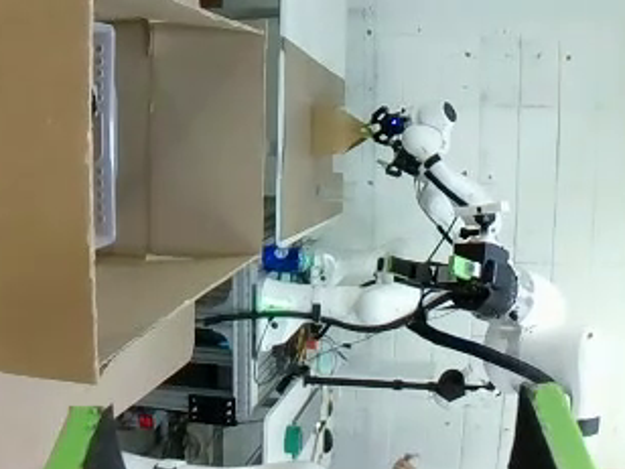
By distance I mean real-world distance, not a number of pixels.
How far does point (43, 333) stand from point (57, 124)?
0.121 m

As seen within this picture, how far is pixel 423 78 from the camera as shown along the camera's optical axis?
134.00 inches

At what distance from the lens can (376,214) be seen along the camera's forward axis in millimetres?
3333

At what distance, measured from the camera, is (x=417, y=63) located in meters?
3.403

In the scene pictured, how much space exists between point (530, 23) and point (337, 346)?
1726 mm

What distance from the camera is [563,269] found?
329.8 centimetres

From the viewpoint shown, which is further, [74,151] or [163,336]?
[163,336]

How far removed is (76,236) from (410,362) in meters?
2.872

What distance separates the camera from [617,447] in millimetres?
3269

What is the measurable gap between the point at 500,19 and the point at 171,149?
288.4 centimetres

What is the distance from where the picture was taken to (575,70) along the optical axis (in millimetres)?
3192

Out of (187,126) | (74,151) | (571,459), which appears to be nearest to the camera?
(571,459)

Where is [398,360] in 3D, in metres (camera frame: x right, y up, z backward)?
(0.380, -0.551, -3.162)

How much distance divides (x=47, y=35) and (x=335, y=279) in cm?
204.8

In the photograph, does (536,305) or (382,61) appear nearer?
(536,305)

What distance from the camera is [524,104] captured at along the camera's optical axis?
3277mm

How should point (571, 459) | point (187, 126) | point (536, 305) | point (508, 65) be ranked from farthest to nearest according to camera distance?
point (508, 65) > point (536, 305) > point (187, 126) > point (571, 459)

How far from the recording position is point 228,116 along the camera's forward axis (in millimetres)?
720

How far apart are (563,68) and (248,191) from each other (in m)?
2.858

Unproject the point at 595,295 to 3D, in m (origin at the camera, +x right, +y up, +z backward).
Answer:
(1.327, -0.289, -3.258)

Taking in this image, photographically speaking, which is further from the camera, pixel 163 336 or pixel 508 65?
pixel 508 65

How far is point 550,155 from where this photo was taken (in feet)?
10.712

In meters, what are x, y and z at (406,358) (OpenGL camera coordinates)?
(0.415, -0.541, -3.155)
